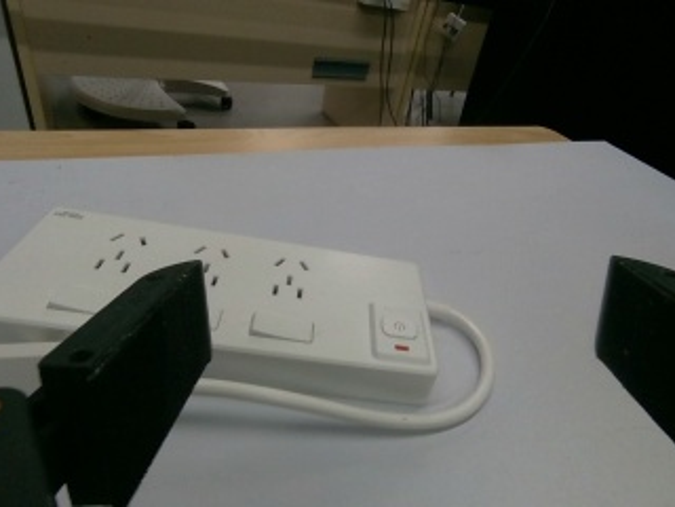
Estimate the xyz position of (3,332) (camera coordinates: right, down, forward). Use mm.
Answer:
(-142, 34, 199)

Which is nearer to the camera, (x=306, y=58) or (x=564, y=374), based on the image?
(x=564, y=374)

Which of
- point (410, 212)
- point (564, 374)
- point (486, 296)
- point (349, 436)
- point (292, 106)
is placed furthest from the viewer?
point (292, 106)

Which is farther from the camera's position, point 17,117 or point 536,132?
point 17,117

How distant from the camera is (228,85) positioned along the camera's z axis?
229.0cm

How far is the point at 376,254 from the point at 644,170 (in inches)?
18.76

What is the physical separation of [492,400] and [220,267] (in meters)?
0.161

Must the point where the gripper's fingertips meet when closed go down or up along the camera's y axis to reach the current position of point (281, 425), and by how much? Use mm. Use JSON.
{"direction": "down", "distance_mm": 70}

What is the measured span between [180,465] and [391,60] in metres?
1.615

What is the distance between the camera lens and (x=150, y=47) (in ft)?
4.220

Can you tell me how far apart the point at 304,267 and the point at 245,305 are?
0.046 metres

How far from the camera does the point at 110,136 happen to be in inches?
16.96

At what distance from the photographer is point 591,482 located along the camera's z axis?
0.688 feet

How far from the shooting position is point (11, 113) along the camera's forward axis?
3.936 feet

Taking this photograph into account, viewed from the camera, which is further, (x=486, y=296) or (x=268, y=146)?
(x=268, y=146)

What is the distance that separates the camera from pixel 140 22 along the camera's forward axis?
48.75 inches

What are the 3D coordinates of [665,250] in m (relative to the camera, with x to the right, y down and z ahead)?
(0.309, -0.003, 0.416)

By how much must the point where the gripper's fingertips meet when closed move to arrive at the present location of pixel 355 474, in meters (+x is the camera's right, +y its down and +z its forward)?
(-0.006, 0.087, 0.081)

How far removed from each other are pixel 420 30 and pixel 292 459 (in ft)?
5.364

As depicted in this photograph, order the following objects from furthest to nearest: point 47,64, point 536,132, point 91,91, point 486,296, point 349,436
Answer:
point 91,91
point 47,64
point 536,132
point 486,296
point 349,436

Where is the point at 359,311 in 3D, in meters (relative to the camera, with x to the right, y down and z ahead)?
(0.012, 0.030, 0.239)

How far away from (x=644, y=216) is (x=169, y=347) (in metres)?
0.527

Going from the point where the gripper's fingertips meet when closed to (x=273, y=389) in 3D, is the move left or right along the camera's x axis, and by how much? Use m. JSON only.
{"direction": "left", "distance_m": 0.041}

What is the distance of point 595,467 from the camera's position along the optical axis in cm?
21.6

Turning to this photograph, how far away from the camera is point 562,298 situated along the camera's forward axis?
32.3 cm

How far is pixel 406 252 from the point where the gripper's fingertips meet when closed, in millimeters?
223

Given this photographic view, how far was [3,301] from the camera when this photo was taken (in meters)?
0.203
